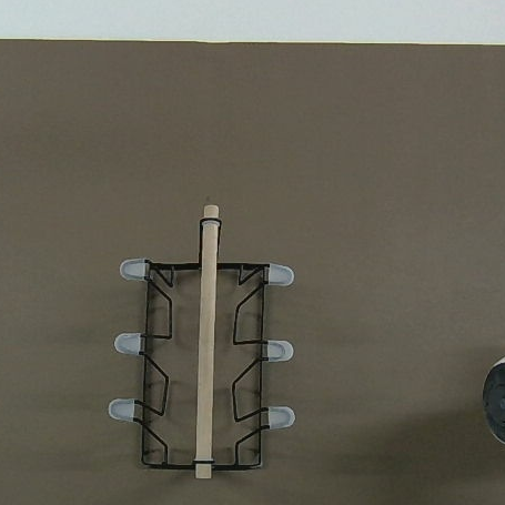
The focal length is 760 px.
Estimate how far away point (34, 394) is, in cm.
85.3
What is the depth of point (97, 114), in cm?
89.2
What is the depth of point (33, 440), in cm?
84.6
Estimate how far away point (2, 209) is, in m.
0.882
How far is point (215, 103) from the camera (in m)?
0.891
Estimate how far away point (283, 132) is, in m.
0.889
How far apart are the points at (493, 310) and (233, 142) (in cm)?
35.5
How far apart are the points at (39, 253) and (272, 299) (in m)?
0.273
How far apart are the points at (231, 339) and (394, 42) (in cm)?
40.6
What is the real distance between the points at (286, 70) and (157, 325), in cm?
34.0
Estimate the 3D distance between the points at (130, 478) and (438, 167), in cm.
50.5
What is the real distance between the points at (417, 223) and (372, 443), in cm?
25.9
